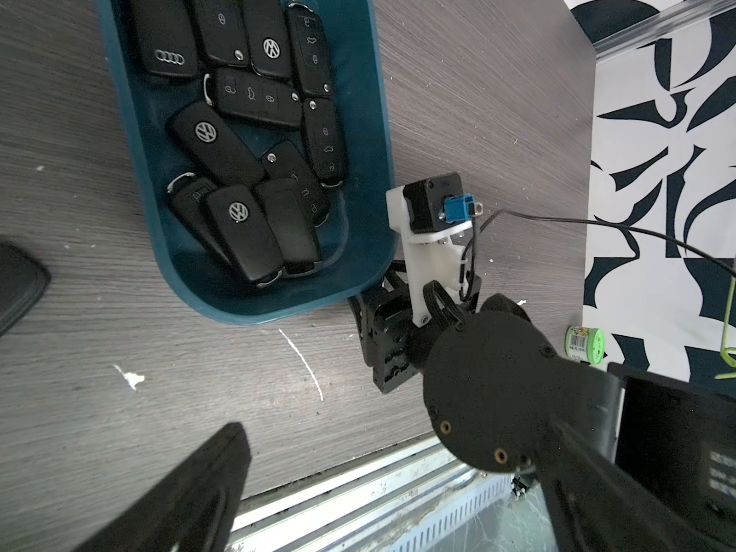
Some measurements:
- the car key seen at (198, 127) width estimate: 3.0 cm
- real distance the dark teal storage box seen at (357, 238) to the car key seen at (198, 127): 14.1 cm
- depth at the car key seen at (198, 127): 20.0 cm
